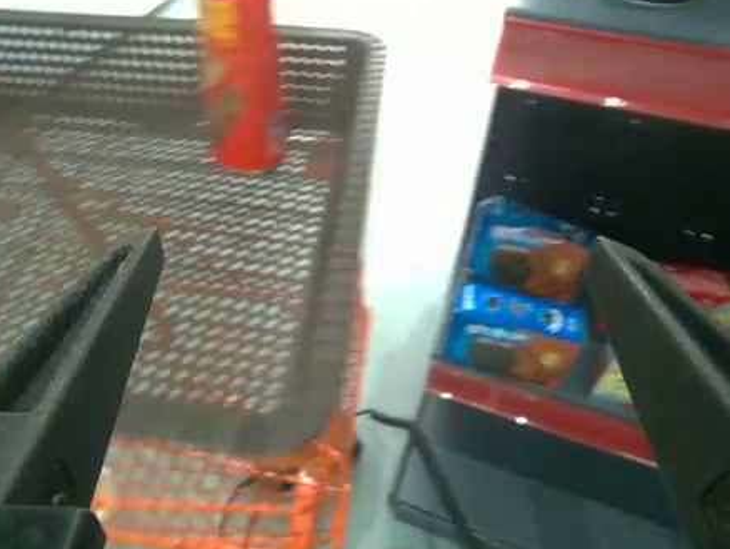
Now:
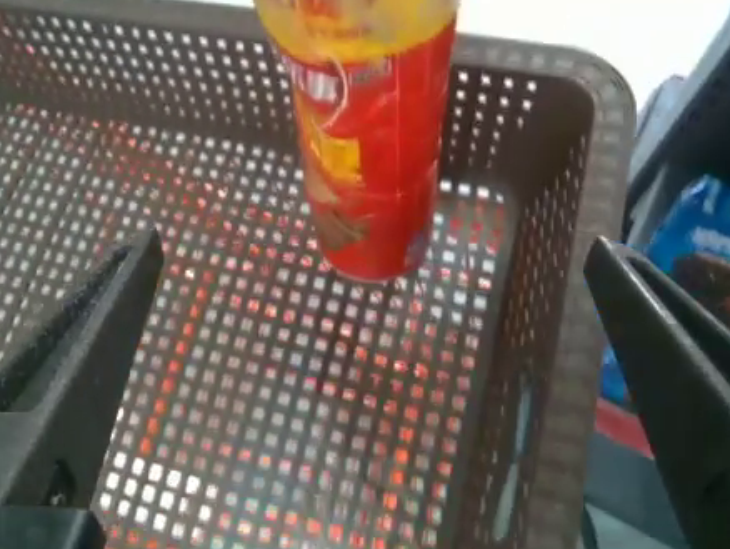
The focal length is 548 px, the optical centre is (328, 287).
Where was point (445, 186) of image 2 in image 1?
[299, 135]
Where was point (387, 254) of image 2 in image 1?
[256, 139]
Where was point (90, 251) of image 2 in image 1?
[28, 183]
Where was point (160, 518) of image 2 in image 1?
hidden
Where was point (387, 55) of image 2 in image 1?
out of view
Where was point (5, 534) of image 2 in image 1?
on the gripper
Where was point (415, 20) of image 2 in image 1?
out of view
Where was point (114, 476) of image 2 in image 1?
hidden
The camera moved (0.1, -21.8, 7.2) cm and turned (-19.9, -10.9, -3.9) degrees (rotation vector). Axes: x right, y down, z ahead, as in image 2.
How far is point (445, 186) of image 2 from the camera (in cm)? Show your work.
Same point in image 1: (299, 135)
Lens distortion: small
Corrected for the turn = (299, 135) rotated by (19.9, 10.9, 3.9) degrees = (429, -104)
Disparity in y = -104 - 186 = -290 px
Pixels from centre = -104 - 287 = -391 px
Depth = (focal length * move down - pixels from centre * move ahead) / disparity = (548 * (-21.8) - (-391) * 7.2) / (-290) = (-11946.4 - (-2815.2)) / (-290) = -9131.2 / (-290) = 31.5 cm
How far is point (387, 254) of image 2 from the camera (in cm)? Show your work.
Same point in image 1: (256, 139)
Lens distortion: small
Corrected for the turn = (256, 139) rotated by (19.9, 10.9, 3.9) degrees = (378, -97)
Disparity in y = -97 - 254 = -351 px
Pixels from centre = -97 - 287 = -384 px
Depth = (focal length * move down - pixels from centre * move ahead) / disparity = (548 * (-21.8) - (-384) * 7.2) / (-351) = (-11946.4 - (-2764.8)) / (-351) = -9181.6 / (-351) = 26.2 cm
